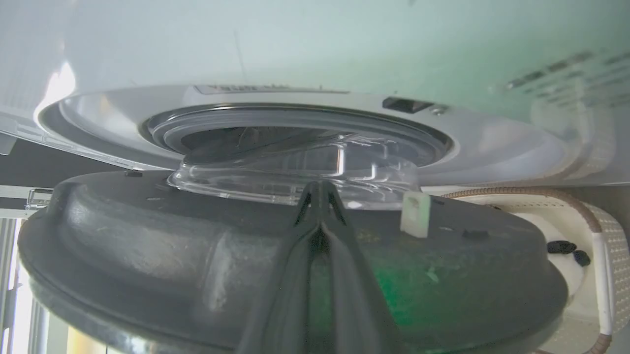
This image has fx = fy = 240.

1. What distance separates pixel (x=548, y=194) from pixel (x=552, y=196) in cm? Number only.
0.6
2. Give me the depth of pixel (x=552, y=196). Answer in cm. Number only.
31.8
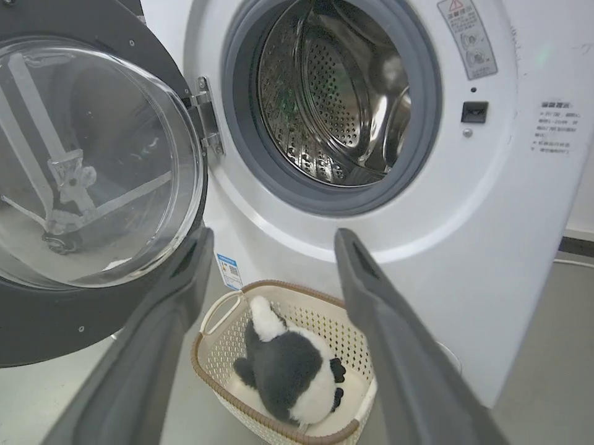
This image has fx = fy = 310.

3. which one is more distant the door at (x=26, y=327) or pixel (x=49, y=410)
pixel (x=49, y=410)
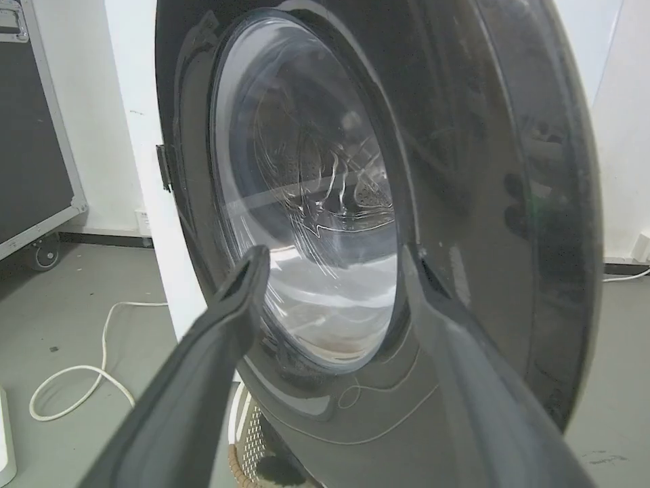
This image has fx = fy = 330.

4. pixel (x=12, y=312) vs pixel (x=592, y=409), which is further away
pixel (x=12, y=312)
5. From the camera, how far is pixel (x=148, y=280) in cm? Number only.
103.6
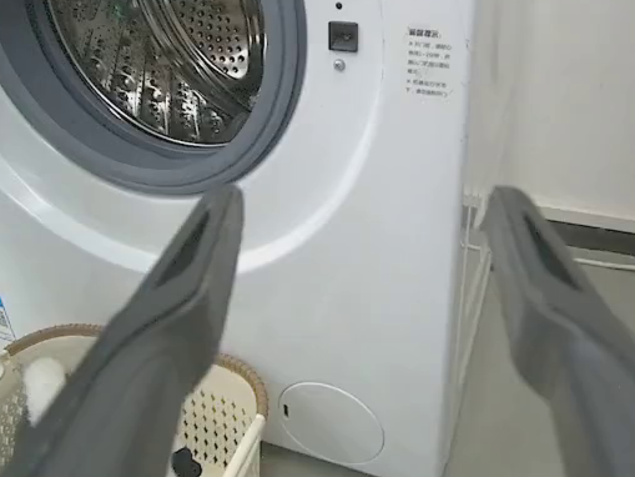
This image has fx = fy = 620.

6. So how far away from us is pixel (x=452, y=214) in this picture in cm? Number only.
45.4
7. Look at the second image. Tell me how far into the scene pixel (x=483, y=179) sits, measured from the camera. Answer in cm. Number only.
34.7
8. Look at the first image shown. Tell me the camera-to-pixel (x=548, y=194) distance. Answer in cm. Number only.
32.0
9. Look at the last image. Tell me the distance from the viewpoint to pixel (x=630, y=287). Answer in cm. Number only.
92.6
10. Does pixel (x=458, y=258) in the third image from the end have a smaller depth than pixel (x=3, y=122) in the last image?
Yes.
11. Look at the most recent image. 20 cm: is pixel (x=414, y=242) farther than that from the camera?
Yes.
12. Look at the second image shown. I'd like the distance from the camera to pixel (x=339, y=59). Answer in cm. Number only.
70.8
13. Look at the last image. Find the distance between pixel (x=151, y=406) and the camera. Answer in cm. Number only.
8.0
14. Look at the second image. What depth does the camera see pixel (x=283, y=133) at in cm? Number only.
62.3
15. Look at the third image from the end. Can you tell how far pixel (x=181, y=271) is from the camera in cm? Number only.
8.9
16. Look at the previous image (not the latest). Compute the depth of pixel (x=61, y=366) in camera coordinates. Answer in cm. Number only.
74.7
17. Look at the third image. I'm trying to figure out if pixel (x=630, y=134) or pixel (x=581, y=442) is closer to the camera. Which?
pixel (x=581, y=442)
